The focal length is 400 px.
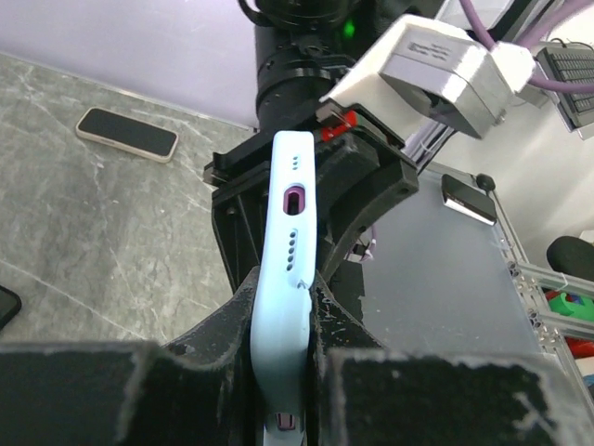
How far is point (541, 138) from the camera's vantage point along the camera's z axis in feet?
3.78

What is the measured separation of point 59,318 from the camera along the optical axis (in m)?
0.47

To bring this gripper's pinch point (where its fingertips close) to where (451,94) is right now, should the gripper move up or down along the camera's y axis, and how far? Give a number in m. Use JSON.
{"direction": "up", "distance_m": 0.068}

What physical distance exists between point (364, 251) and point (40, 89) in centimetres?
61.7

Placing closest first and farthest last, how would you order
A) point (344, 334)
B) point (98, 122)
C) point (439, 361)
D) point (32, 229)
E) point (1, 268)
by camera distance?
point (439, 361), point (344, 334), point (1, 268), point (32, 229), point (98, 122)

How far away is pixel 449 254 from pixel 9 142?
0.79 metres

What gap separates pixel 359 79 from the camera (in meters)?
0.18

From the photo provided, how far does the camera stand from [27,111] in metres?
0.64

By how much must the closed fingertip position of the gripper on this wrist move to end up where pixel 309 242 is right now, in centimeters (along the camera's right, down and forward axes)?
(0.5, -1.3, -4.7)

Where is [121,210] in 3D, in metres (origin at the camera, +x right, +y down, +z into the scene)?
(-0.258, -0.018, 0.592)

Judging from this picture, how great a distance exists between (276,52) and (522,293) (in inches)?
31.64

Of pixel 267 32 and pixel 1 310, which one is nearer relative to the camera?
pixel 267 32

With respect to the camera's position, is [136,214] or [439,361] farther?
[136,214]

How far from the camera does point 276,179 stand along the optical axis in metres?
0.12

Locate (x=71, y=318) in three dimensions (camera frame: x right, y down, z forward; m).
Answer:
(-0.266, 0.112, 0.476)

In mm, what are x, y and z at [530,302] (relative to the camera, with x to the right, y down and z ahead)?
(483, 164, 810)

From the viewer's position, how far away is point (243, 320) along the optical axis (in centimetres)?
9.3

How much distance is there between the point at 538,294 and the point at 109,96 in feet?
3.11

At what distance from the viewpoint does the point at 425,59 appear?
161 mm

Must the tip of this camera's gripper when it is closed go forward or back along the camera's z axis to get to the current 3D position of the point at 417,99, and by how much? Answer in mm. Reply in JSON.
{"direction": "forward", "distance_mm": 25}

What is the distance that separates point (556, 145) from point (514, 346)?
2.462 ft

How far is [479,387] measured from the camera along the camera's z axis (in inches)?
1.29

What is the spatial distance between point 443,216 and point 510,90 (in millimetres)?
769

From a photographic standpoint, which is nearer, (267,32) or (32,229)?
(267,32)

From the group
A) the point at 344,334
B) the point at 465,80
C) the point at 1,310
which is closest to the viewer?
the point at 344,334

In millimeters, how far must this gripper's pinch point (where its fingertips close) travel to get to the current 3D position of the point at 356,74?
97

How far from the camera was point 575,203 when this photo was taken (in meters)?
1.36
